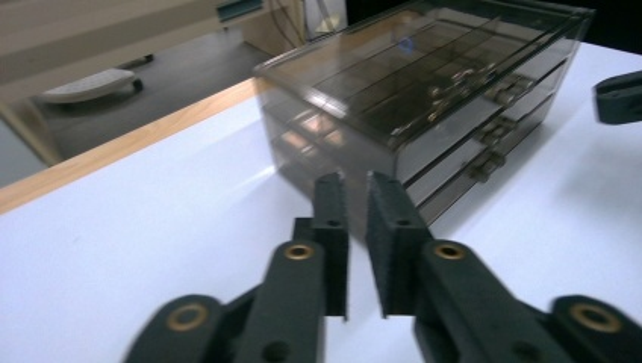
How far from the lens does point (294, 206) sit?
35.6cm

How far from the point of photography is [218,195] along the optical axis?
36.4cm

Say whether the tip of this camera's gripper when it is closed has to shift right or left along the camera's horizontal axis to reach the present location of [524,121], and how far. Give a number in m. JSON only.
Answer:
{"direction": "right", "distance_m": 0.229}

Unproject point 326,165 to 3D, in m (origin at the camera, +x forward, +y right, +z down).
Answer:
(0.299, 0.004, -0.015)

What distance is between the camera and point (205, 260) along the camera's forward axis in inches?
11.70

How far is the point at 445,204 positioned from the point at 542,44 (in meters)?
0.179

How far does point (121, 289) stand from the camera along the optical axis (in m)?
0.278

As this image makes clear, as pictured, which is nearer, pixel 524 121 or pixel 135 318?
pixel 135 318

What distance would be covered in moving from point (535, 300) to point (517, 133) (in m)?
0.200

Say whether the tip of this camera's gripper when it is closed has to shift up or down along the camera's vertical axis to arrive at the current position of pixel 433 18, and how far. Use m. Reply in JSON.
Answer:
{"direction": "up", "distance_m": 0.232}

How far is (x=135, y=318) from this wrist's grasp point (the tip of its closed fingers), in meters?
0.237

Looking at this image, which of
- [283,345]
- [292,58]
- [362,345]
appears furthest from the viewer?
[292,58]

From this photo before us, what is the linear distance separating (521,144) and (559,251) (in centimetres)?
15.9

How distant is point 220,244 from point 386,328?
0.167 m

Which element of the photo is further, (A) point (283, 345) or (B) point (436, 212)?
(B) point (436, 212)

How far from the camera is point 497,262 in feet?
0.999

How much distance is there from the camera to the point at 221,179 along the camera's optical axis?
38.8 centimetres

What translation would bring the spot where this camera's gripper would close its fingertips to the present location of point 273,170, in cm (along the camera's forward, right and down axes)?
(29.1, -6.9, -2.2)

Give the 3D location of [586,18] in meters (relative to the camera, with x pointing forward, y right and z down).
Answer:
(0.345, 0.280, -0.172)

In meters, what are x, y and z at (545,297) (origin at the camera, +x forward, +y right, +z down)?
(0.275, 0.189, 0.097)

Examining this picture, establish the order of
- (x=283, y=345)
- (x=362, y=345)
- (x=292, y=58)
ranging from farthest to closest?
(x=292, y=58) > (x=362, y=345) > (x=283, y=345)

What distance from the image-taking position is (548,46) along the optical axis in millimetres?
323

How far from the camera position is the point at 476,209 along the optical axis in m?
0.348

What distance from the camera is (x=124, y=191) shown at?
0.372m

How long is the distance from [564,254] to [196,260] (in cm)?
33.9

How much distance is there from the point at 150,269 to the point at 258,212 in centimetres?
11.2

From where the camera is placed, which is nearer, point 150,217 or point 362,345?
point 362,345
